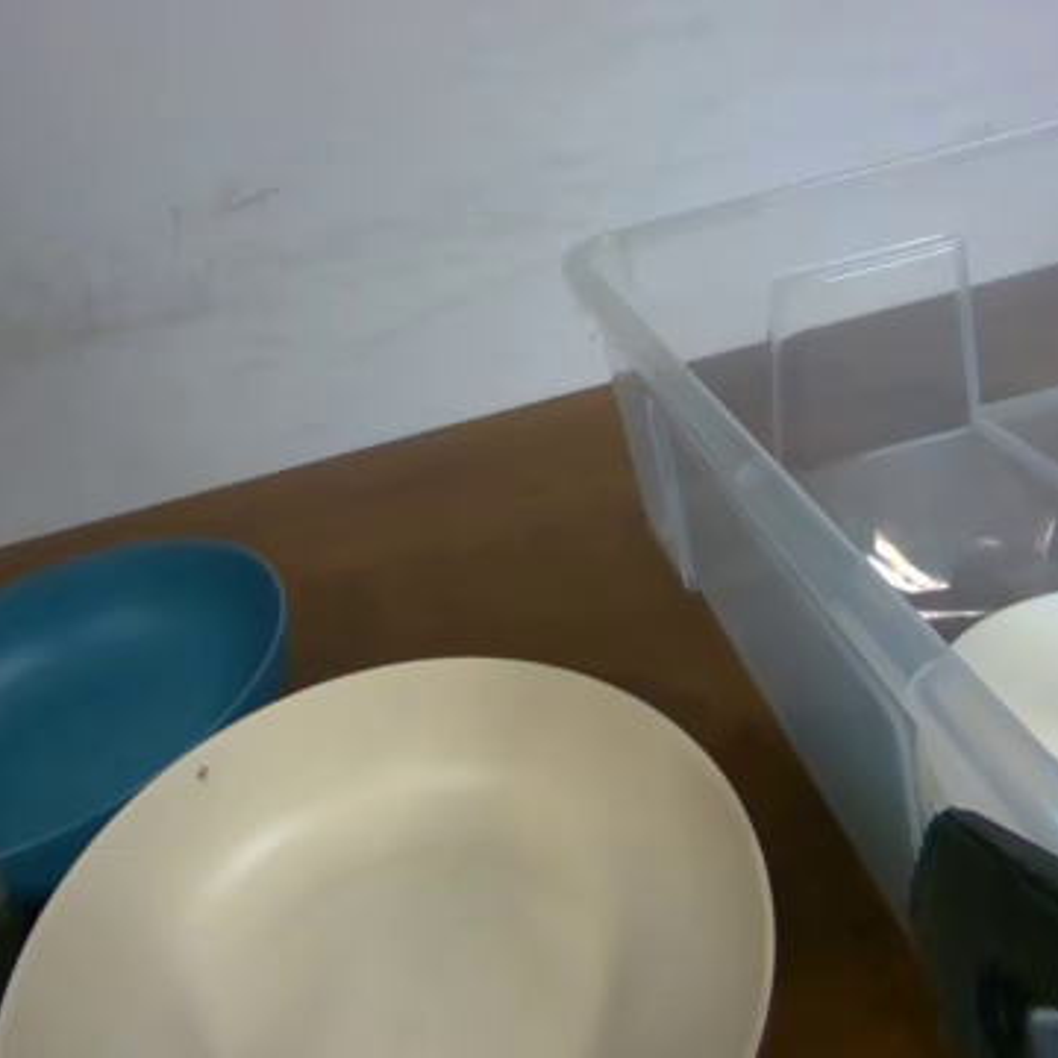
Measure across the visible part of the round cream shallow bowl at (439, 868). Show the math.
Physical size ~ 19.5 cm
Edges: (80, 858), (759, 858)
Size in the image = 759 - 80 = 679 px
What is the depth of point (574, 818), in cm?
30.2
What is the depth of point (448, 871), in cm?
31.2
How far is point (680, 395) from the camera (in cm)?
26.1
